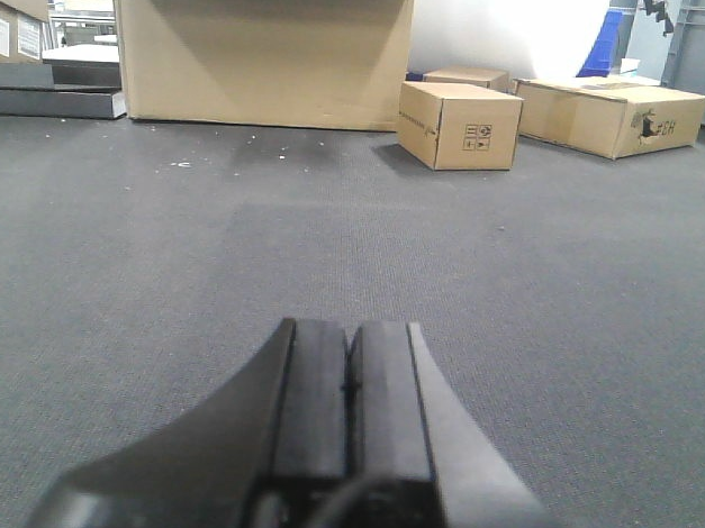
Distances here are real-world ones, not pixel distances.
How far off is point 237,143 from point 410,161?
0.250 m

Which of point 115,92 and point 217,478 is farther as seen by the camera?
point 115,92

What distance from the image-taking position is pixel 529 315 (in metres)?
0.410

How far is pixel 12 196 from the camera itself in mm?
548

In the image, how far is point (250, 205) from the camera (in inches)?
22.52

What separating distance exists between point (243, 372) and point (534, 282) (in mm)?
397

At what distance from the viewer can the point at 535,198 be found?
2.152 ft

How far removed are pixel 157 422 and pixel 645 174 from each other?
0.735 metres

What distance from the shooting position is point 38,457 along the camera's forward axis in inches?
10.12

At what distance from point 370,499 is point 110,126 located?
86.8cm

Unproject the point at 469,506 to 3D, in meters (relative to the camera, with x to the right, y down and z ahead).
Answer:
(0.014, 0.028, 0.067)

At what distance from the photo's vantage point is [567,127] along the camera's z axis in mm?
892

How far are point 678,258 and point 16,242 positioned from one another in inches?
22.71

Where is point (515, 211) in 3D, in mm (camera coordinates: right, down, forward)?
(177, -57, 610)

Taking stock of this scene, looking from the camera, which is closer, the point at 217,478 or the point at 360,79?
the point at 217,478

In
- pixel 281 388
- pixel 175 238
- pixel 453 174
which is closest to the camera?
pixel 281 388

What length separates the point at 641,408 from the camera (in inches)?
12.76

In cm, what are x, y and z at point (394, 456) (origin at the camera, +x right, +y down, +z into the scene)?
(0.6, 2.7, 7.9)

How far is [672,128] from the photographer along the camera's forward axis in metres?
0.905

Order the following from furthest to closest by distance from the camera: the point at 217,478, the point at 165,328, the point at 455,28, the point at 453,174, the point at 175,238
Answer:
the point at 455,28
the point at 453,174
the point at 175,238
the point at 165,328
the point at 217,478

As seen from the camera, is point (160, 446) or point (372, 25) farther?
point (372, 25)

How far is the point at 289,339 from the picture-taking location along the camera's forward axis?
0.355 ft

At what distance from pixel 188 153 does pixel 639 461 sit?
2.034 feet
